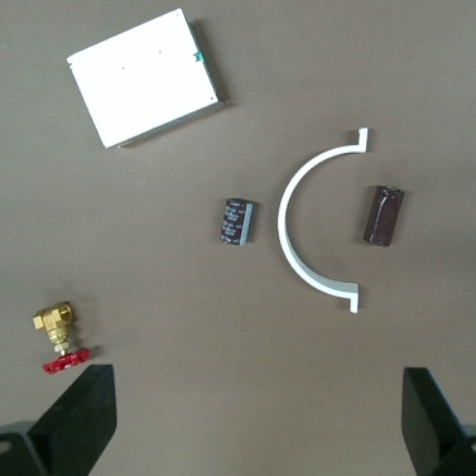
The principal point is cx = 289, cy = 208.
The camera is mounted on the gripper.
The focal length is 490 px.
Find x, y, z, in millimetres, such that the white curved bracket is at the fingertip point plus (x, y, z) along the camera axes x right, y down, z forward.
(63, 25, 372)
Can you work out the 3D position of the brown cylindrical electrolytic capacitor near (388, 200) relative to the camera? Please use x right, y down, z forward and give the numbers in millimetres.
(103, -9, 512)
